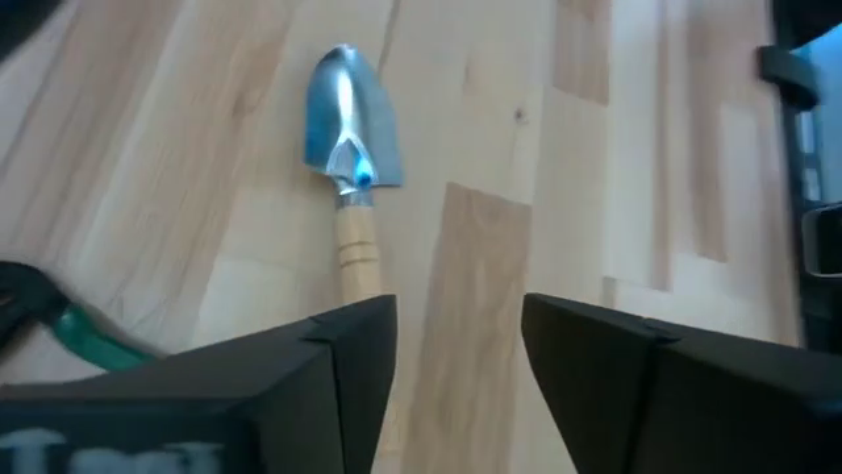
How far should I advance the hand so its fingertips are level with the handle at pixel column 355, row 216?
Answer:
0.068 meters
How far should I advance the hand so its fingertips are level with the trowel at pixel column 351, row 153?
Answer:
0.085 meters
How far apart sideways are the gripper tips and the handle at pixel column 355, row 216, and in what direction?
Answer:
0.038 meters to the left
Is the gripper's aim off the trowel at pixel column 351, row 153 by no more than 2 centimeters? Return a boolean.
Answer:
false
